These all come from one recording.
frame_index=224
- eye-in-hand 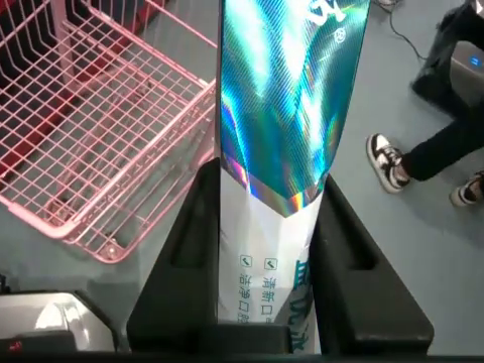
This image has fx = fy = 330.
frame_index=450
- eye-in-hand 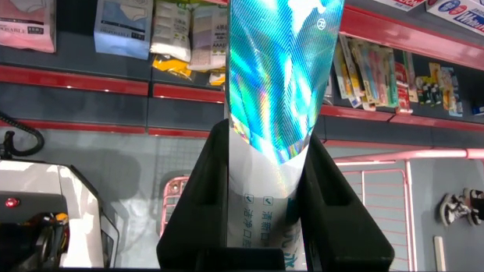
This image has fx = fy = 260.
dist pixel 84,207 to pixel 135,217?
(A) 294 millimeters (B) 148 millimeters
A
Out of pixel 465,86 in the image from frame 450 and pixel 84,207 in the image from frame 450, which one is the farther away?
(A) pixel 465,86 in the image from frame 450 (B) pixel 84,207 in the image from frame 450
A
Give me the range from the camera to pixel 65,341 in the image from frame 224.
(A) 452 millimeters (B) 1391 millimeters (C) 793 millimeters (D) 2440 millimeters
C
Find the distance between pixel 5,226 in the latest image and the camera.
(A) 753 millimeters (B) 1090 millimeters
A
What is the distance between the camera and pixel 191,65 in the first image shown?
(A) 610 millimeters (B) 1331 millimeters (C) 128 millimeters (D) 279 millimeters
B
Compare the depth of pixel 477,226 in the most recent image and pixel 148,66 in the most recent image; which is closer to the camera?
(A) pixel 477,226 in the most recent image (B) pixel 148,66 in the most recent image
B
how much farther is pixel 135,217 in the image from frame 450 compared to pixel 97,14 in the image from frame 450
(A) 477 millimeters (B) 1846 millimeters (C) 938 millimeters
A
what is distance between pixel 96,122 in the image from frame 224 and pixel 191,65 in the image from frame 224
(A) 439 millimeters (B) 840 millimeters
A
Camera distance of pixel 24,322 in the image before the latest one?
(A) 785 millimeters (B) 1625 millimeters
A
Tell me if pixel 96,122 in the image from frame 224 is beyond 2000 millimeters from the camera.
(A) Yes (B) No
B
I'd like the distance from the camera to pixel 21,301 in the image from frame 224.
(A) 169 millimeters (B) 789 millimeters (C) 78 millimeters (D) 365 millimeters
B
